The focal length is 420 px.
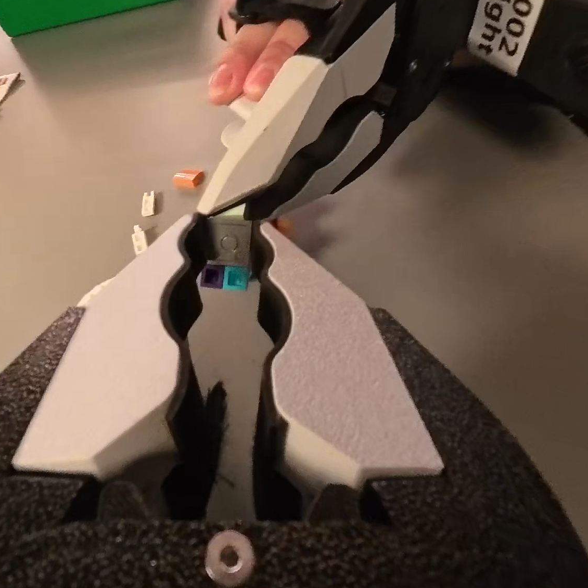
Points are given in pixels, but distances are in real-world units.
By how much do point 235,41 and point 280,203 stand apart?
0.07 meters

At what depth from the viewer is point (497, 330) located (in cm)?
20.4

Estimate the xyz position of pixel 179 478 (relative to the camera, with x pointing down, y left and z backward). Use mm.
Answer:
(77, 51, -178)

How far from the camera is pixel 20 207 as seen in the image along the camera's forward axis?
0.29m

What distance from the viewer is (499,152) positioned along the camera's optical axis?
10.49 inches

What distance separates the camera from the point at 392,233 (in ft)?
0.79

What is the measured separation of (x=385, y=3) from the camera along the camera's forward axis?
0.15 metres

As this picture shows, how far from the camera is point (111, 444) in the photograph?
0.06m

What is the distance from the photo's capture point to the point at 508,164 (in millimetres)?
261

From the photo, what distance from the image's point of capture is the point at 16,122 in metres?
0.37

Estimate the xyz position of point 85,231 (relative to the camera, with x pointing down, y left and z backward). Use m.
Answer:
(-0.045, 0.149, -0.271)

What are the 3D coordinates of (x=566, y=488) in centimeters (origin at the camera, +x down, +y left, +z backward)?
(6.6, -9.1, -16.9)

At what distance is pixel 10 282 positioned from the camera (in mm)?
251
